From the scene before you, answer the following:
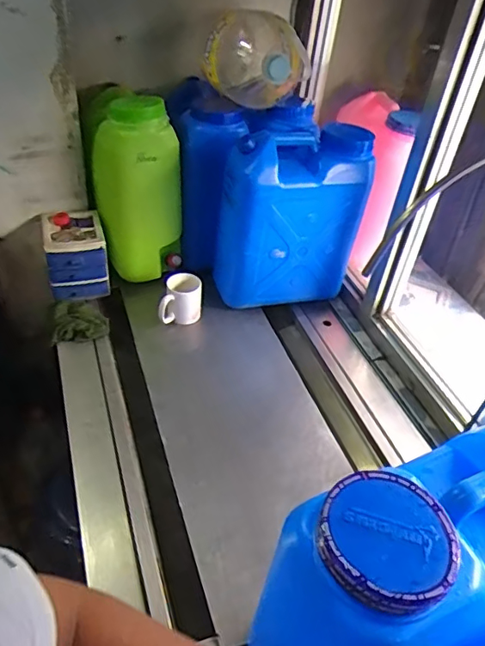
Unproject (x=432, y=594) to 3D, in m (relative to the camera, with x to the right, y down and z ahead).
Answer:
(0.149, 0.213, 0.405)

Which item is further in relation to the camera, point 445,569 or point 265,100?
point 265,100

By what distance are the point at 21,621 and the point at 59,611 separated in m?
0.07

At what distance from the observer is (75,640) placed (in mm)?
369

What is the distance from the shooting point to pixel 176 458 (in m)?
0.99

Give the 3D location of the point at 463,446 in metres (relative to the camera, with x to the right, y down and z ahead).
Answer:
(0.252, 0.140, 0.588)

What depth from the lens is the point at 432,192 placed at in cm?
104.9

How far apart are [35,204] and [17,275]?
0.18 meters

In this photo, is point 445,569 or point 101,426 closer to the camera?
point 445,569

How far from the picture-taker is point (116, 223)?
124.4 cm

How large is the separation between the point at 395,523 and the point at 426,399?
0.69 meters

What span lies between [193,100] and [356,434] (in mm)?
875

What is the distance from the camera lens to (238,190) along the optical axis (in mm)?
1090

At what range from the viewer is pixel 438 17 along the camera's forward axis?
1348mm

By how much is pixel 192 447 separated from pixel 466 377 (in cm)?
69.8

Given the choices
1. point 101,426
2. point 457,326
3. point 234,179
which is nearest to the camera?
point 101,426

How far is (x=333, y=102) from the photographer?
1.45 meters

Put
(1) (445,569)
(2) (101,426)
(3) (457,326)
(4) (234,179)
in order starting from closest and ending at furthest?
(1) (445,569)
(2) (101,426)
(4) (234,179)
(3) (457,326)

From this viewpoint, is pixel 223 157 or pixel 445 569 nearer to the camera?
pixel 445 569

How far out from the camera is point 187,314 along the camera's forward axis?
3.917ft

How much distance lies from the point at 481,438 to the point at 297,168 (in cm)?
72.2

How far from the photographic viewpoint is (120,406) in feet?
3.42

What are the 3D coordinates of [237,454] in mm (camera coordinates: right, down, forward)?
(-9, 252, 993)
